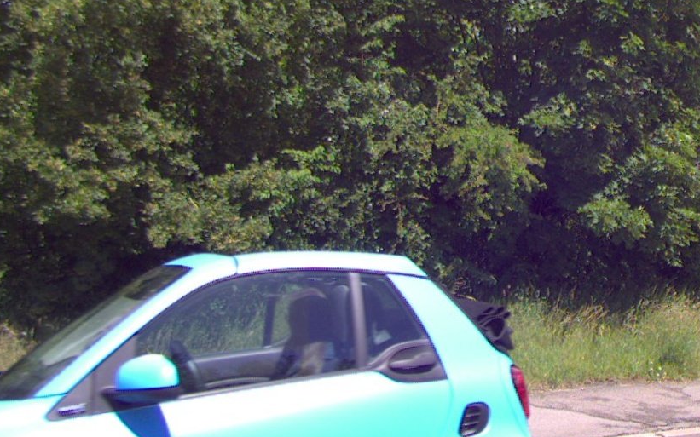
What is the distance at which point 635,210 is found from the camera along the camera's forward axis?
11.7 meters

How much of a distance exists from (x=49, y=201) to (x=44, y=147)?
542 millimetres

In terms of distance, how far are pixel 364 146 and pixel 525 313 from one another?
26.5 ft

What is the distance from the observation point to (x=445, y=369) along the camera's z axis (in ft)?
12.0

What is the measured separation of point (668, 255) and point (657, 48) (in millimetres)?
4929

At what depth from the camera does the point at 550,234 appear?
44.4ft

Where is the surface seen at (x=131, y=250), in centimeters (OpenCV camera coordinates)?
(-287, 43, 1214)

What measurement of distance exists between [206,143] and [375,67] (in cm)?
279

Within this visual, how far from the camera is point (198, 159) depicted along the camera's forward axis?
1244 cm

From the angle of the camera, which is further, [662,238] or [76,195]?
[662,238]

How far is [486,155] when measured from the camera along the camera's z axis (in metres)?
11.9

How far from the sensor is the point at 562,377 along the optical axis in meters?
3.50

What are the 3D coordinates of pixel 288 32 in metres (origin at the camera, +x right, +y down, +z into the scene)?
(-0.80, -2.49, 12.17)

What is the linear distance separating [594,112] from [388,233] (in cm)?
357

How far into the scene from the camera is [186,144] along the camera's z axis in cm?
1248

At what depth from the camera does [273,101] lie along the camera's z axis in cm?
1164

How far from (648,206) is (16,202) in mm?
8574

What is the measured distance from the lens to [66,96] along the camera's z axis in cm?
970

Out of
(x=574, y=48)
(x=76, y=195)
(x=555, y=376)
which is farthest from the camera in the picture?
(x=574, y=48)

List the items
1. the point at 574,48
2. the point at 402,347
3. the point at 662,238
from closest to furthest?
the point at 402,347 → the point at 574,48 → the point at 662,238

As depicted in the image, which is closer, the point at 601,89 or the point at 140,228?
the point at 140,228

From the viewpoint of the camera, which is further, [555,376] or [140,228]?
[140,228]

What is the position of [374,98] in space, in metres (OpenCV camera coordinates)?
(0.40, -1.70, 12.62)
